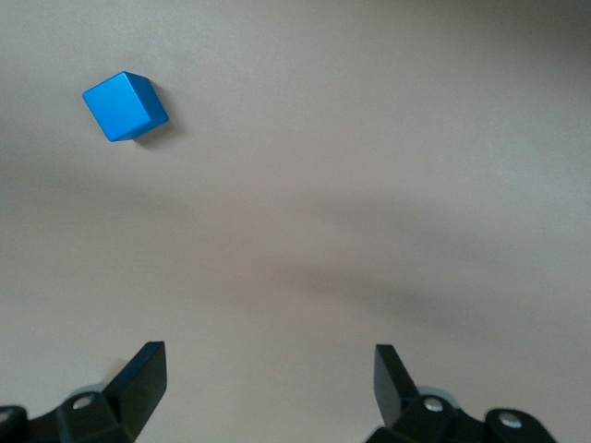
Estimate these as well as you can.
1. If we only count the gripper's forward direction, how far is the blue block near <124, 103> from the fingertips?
Something like 19 centimeters.
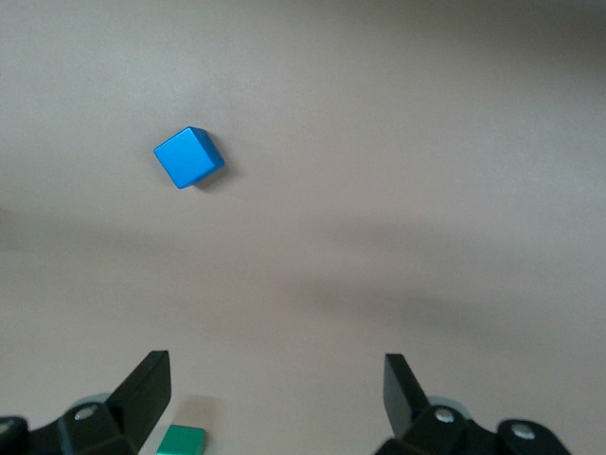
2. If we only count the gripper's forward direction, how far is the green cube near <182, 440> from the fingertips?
Something like 30 centimeters.
